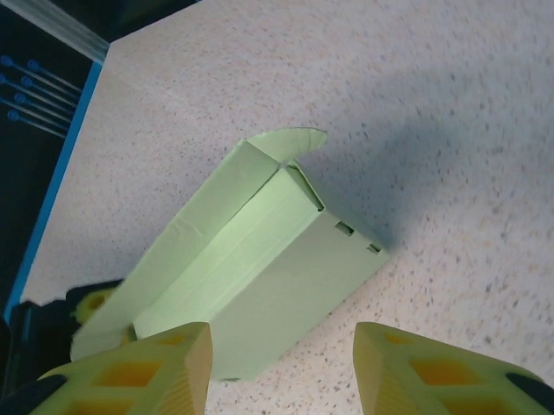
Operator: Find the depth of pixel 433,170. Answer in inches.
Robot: Around 10.3 in.
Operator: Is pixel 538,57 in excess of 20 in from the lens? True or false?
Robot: False
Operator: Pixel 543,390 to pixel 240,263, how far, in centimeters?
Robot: That's roughly 14.1 cm.
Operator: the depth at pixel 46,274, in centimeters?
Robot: 58.1 cm from the camera.
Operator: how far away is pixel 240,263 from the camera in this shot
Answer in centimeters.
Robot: 18.3 cm.
